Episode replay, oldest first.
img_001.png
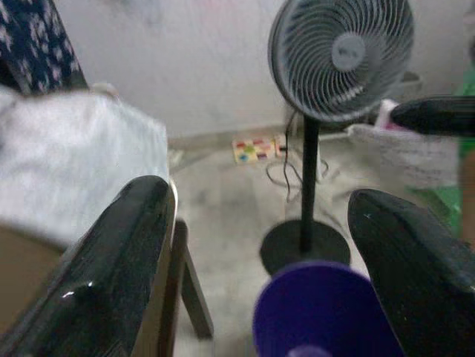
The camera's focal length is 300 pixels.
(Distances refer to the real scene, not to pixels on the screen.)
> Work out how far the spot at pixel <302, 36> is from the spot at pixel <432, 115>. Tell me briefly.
It's about 13.2 inches.
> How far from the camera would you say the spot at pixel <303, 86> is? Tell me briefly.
It's roughly 22.4 inches from the lens.
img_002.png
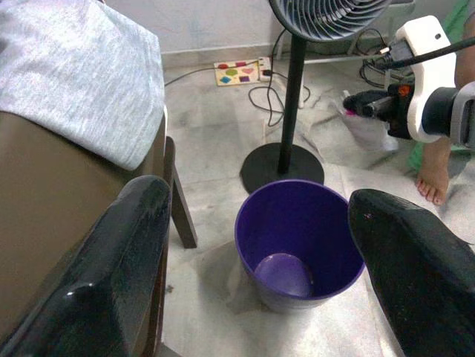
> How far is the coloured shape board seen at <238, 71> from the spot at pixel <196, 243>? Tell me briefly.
It's about 34.8 inches.
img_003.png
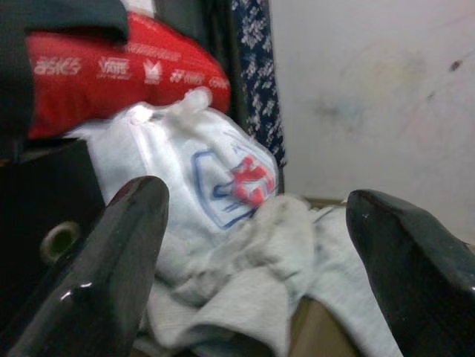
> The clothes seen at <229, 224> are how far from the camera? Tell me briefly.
Close to 14.3 inches.
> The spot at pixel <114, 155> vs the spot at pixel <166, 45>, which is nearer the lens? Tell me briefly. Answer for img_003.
The spot at pixel <114, 155> is closest.
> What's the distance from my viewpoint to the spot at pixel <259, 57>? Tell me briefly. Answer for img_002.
Around 59.3 inches.
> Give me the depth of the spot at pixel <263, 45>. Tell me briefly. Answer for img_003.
The depth is 45.4 inches.
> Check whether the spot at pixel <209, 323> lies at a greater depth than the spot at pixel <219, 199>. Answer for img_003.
No.
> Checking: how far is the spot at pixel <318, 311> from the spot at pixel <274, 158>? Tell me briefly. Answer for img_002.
That's roughly 20.4 inches.
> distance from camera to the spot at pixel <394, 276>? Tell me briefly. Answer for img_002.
About 3.0 inches from the camera.
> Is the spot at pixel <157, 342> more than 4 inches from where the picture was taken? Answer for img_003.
Yes.
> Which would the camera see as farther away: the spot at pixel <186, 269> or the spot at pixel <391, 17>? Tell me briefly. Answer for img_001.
That's the spot at pixel <186, 269>.
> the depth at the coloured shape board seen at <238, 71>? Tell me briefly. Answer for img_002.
That's 56.7 inches.
